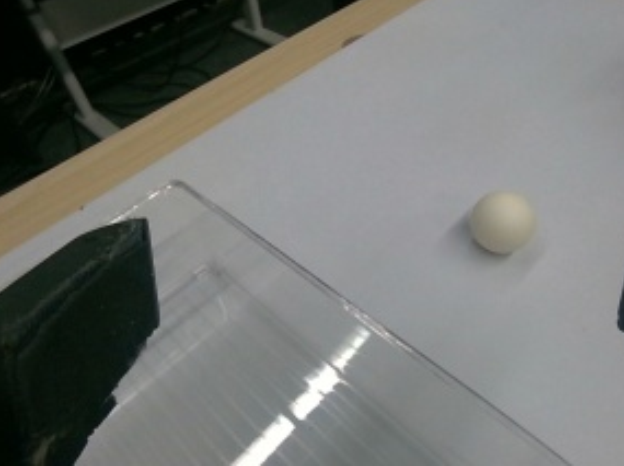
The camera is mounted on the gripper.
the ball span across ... 41 millimetres
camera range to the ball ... 291 millimetres
